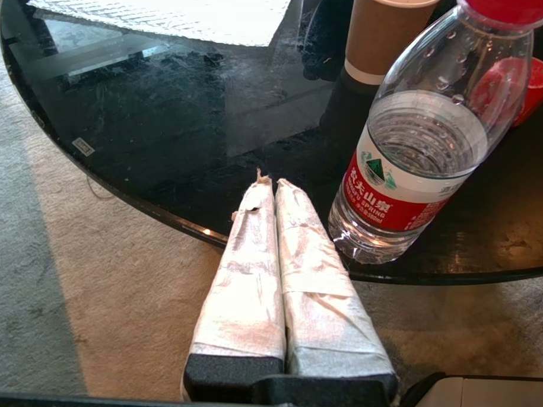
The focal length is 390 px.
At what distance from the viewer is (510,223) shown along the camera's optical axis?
0.343 meters

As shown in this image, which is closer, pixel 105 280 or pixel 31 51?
pixel 31 51

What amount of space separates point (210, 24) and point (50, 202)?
23.20 inches

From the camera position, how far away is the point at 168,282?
0.737m

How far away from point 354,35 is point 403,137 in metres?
0.234

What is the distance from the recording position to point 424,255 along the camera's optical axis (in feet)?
1.050

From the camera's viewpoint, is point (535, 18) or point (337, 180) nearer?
point (535, 18)

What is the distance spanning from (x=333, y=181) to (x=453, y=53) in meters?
0.186

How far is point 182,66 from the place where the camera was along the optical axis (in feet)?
1.363

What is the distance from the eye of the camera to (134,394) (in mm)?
634

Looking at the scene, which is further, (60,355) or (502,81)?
(60,355)

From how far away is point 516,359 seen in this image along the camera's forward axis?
721 millimetres

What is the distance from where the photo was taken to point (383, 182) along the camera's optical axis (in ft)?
0.726

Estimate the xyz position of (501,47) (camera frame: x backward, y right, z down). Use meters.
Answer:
(-0.162, 0.091, -0.062)

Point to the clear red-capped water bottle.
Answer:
[420, 142]

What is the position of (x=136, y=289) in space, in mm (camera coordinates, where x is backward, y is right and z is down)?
(-725, -266, 170)

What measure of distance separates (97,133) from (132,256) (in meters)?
0.452

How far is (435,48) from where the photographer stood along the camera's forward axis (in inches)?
7.00
